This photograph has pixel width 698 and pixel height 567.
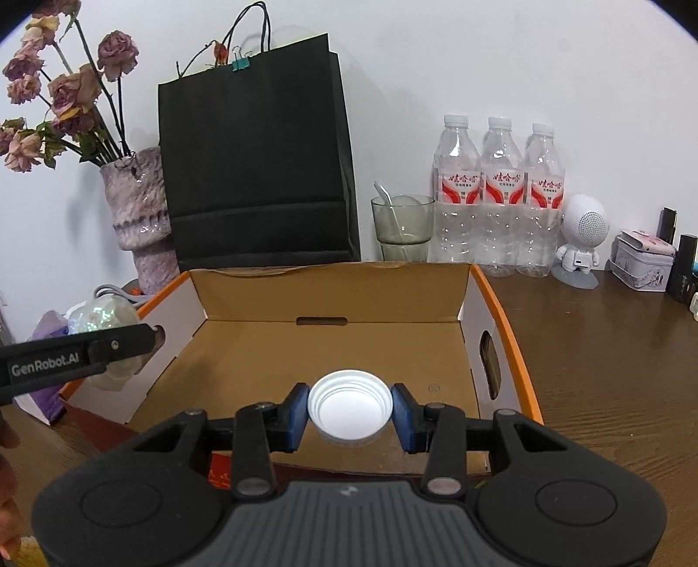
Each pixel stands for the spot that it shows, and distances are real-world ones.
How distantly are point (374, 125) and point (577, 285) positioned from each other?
38.0 centimetres

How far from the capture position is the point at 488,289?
0.258m

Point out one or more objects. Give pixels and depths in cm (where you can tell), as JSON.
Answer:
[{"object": "dark wooden table", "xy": [588, 332], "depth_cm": 30.8}, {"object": "black paper bag", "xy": [257, 166], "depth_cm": 35.4}, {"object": "white ribbed plastic lid", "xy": [349, 408]}, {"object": "open orange-rimmed cardboard box", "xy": [331, 345], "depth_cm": 33.4}]

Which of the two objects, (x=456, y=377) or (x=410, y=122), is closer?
(x=456, y=377)

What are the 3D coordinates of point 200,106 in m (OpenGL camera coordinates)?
(-0.194, 0.268, -0.323)

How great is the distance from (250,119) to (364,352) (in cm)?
30.4

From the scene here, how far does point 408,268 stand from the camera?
322mm

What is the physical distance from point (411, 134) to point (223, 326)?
36.5 centimetres

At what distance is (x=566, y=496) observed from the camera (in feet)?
0.144

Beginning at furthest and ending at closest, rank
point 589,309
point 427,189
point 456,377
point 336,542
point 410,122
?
1. point 427,189
2. point 410,122
3. point 589,309
4. point 456,377
5. point 336,542

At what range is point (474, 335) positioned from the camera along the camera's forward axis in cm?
28.5

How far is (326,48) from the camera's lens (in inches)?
10.30

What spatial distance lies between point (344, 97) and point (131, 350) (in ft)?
1.399

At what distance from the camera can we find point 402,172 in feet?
1.443

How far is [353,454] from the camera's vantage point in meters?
0.216

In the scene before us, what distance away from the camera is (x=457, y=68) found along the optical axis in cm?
33.9

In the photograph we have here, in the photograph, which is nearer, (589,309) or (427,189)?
(589,309)

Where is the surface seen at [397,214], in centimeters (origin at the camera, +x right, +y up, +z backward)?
(6.0, 12.7, -39.8)
